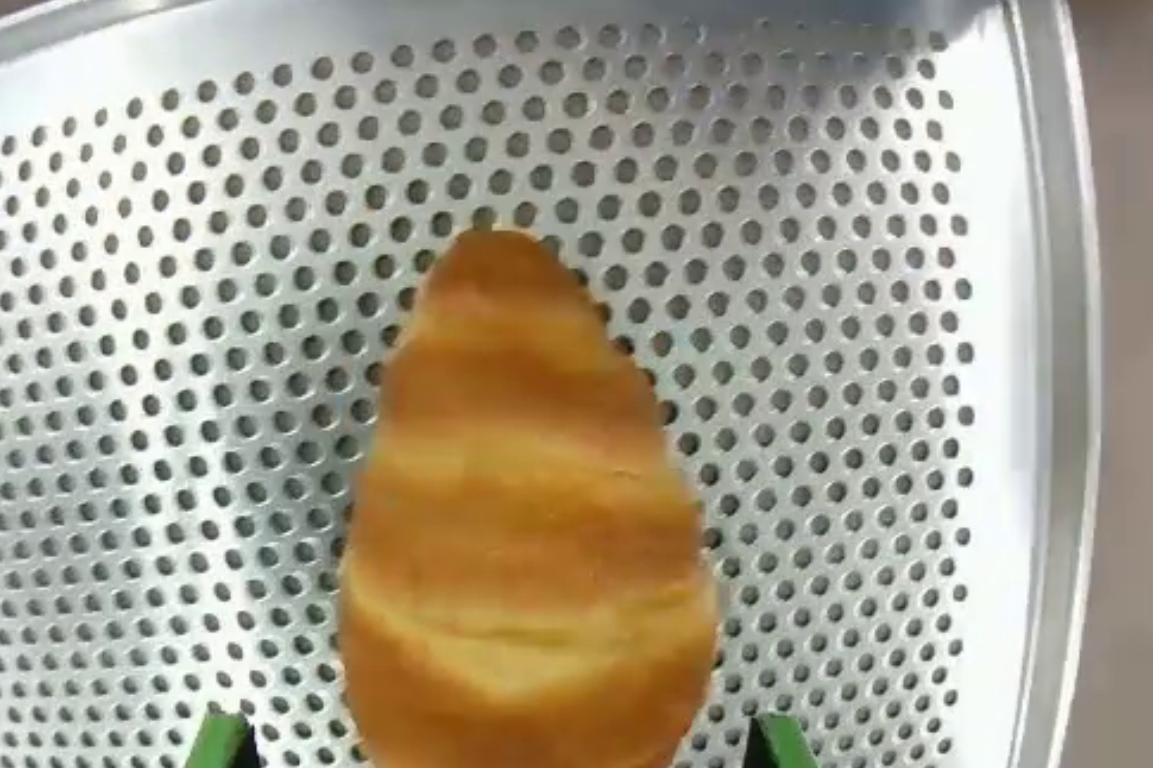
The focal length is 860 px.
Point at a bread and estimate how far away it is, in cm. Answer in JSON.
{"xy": [524, 612], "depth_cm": 13.0}
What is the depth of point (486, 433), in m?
0.13
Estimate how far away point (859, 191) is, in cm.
16.1
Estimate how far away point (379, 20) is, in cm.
15.3
